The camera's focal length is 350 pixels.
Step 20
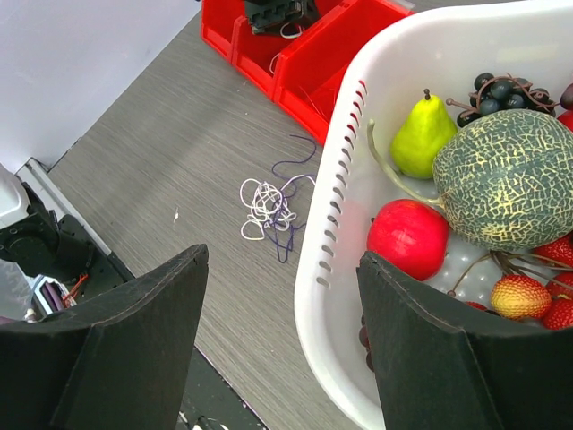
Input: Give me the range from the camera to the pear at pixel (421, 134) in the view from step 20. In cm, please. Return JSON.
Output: {"result_cm": 34.3}
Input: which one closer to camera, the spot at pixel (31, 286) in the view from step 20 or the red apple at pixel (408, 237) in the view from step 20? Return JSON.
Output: {"result": "red apple at pixel (408, 237) in the view from step 20"}
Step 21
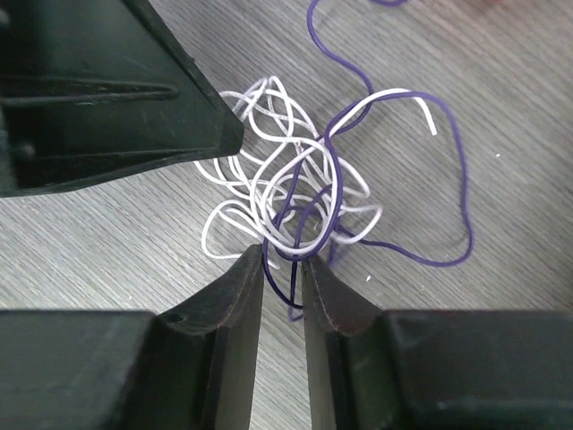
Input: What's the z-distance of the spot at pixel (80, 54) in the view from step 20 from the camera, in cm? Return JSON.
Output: {"result_cm": 65.2}
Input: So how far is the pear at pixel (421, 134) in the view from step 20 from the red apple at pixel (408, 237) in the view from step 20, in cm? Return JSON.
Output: {"result_cm": 10.9}
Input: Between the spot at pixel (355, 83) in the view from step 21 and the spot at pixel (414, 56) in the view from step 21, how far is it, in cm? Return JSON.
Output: {"result_cm": 2.7}
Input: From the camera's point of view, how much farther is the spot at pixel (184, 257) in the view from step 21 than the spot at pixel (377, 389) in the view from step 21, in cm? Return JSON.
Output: {"result_cm": 14.2}
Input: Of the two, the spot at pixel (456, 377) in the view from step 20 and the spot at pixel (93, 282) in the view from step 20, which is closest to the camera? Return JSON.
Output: {"result": "spot at pixel (456, 377) in the view from step 20"}
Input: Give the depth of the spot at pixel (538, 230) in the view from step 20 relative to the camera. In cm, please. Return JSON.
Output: {"result_cm": 25.8}
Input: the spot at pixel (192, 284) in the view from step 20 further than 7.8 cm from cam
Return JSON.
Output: {"result": true}
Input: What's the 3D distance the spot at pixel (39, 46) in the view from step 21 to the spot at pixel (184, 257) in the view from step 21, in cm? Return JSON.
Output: {"result_cm": 10.9}
